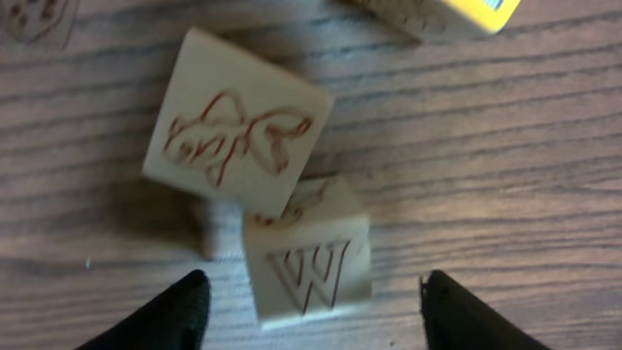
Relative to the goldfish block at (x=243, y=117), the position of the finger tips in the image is lower.
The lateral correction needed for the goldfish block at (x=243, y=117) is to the left.
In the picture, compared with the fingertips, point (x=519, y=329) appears lower.
